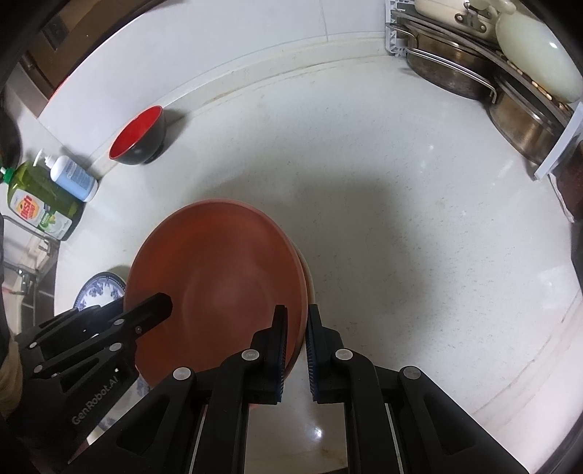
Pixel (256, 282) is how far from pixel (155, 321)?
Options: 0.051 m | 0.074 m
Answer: 0.074 m
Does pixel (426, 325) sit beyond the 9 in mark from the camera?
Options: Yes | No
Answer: No
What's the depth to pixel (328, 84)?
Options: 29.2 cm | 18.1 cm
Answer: 29.2 cm
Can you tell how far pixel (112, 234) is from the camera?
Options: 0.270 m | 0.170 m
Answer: 0.270 m
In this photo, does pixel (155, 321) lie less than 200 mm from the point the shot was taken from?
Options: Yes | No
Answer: Yes
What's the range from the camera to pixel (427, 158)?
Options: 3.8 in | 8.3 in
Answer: 8.3 in
